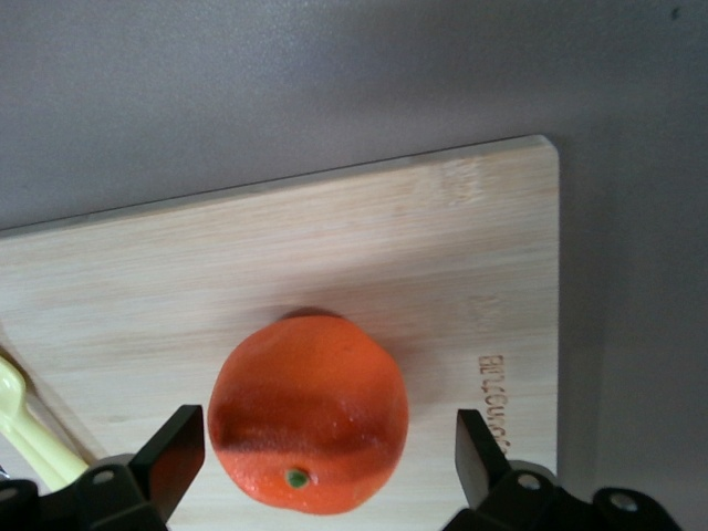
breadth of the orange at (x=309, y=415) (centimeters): 7.1
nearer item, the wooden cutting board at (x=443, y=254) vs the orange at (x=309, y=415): orange
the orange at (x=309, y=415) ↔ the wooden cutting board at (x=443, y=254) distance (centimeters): 7.4
